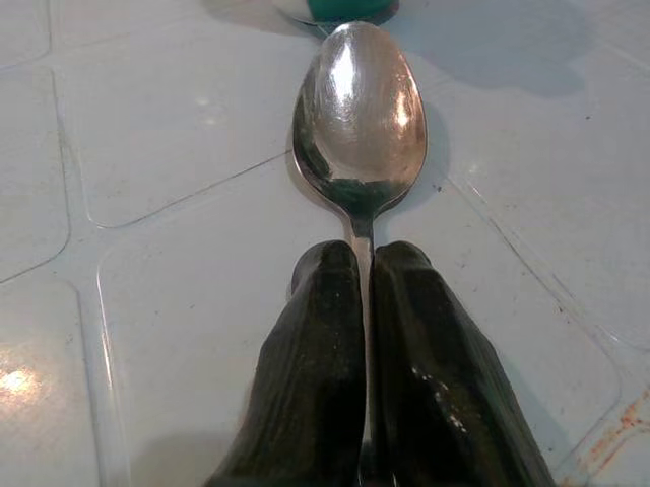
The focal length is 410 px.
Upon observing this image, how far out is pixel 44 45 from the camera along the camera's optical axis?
0.166 meters

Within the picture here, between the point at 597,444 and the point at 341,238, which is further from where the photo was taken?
the point at 341,238

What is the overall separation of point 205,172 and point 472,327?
87 millimetres

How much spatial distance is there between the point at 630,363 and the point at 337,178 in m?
0.085

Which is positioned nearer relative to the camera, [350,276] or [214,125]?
[350,276]

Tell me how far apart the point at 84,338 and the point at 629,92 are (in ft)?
0.632

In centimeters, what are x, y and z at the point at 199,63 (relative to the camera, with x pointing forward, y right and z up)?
(15.8, -4.8, 6.7)

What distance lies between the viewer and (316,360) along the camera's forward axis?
0.061 m

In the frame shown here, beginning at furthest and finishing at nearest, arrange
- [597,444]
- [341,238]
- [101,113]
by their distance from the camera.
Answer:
1. [101,113]
2. [341,238]
3. [597,444]

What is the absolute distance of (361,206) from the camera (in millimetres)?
117

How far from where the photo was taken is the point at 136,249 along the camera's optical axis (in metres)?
0.109

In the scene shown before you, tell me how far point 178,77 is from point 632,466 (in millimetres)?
171

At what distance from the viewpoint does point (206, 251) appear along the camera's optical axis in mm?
109

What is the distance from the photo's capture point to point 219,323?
9.8cm

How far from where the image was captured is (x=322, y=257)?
0.317ft

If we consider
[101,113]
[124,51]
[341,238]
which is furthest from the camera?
[124,51]

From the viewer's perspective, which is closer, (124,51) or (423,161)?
(423,161)

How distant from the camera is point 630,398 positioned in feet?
0.288

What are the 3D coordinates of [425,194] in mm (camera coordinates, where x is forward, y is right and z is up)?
(118, 29, 12)

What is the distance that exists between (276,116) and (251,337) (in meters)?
0.075

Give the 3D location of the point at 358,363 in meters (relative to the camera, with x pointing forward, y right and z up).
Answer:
(0.063, 0.005, -0.019)

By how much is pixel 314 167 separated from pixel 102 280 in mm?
65

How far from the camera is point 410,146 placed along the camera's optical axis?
12.1 centimetres
